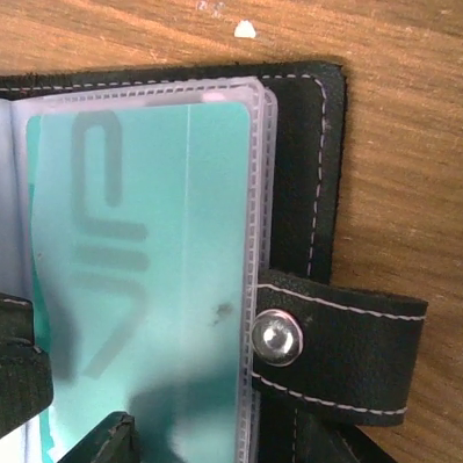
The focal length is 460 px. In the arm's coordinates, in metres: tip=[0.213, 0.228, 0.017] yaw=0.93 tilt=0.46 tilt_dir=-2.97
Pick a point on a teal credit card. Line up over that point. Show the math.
Teal credit card: at (139, 190)
Spot straight below the gripper: (224, 436)
Gap right in the picture ≈ -0.015 m
Gap up in the picture ≈ 0.051 m
Picture right, in the arm's axes = (cos(yaw), sin(yaw)) = (cos(0.93), sin(0.93)) = (0.598, 0.802)
Picture up, in the arm's axes = (-sin(yaw), cos(yaw)) = (-0.802, 0.598)
Move = gap right × picture right + gap up × picture up = -0.015 × (0.598, 0.802) + 0.051 × (-0.802, 0.598) = (-0.050, 0.018) m
Target = tip + move = (0.213, 0.228) + (-0.050, 0.018) = (0.163, 0.246) m
Distance to move = √((-0.050)² + 0.018²) = 0.053 m
Already lined up (within 0.02 m)? 0.053 ≥ 0.02, so no
